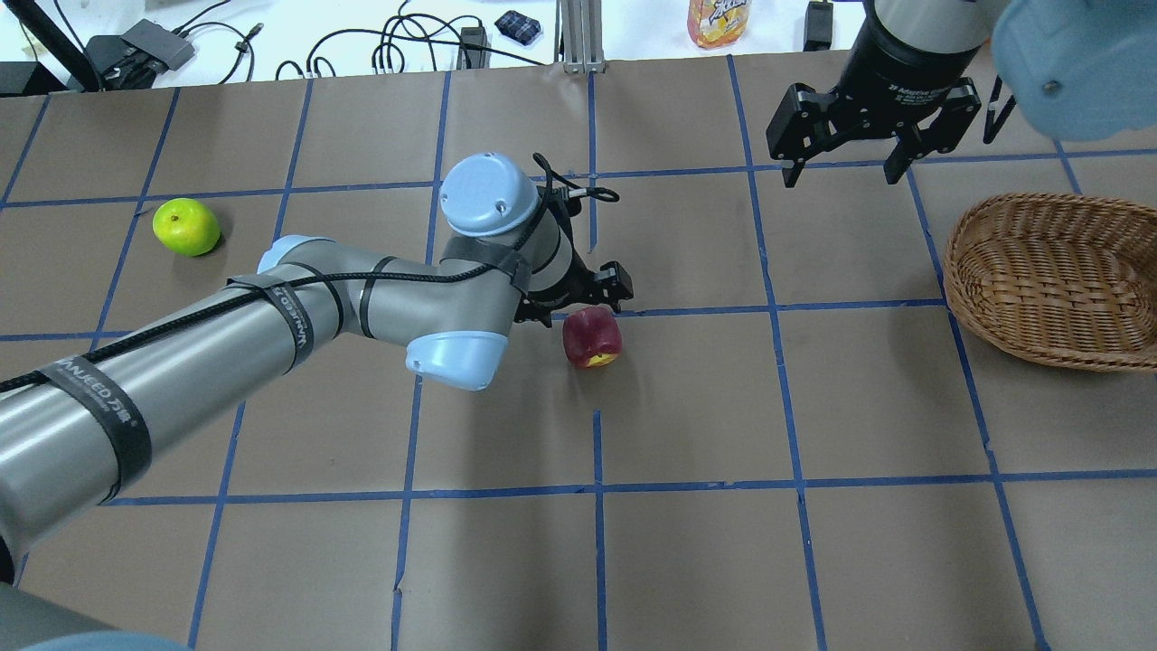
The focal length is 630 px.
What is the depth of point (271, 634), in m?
0.739
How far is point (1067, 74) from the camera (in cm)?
25.8
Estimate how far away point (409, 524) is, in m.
0.777
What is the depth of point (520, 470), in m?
0.798
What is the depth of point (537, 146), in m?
1.012
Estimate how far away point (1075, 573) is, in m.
0.722
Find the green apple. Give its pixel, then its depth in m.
(184, 226), 0.905 m
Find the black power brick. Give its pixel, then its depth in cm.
(472, 35), 121.2 cm
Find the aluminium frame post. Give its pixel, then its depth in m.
(578, 23), 0.978 m
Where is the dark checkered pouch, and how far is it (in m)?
(524, 30), 1.204 m
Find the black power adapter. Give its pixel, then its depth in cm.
(819, 17), 114.2 cm
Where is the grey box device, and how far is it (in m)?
(136, 59), 1.229 m
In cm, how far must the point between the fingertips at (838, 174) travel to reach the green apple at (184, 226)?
86.8
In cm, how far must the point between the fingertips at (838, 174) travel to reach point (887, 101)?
13.5
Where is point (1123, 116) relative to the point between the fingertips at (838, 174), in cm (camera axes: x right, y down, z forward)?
0.5, 4.4, -29.4
